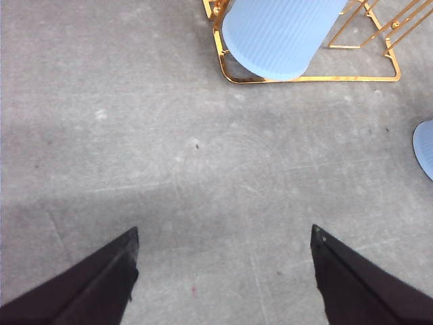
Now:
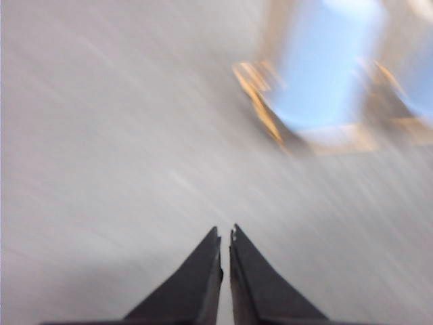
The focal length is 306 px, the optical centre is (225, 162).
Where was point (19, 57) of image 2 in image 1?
out of view
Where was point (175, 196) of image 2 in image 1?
[82, 124]
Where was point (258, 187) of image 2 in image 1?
[189, 122]
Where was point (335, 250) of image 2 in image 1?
[258, 201]
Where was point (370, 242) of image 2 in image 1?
[295, 194]
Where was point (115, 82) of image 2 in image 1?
out of view
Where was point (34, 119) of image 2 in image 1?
out of view
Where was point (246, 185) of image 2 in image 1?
[174, 119]
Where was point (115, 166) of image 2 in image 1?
[2, 75]
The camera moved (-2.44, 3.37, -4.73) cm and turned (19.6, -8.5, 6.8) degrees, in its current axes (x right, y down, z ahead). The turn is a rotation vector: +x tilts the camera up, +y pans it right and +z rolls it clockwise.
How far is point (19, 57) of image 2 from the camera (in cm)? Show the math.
In image 1: out of view, so can't triangulate
Estimated depth: about 41.2 cm
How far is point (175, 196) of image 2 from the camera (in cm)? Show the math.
In image 1: (82, 124)
Lens distortion: small
With the camera's turn undone = (82, 124) rotated by (-19.6, 8.5, -6.8) degrees = (134, 243)
Parallax in y = 243 - 196 = 47 px
Pixels from centre = 243 - 162 = 81 px
Depth = (focal length * move down - pixels from centre * move ahead) / parallax = (306 * 3.37 - 81 * (-4.73)) / 47 = (1031.22 - (-383.13)) / 47 = 1414.35 / 47 = 30.1 cm
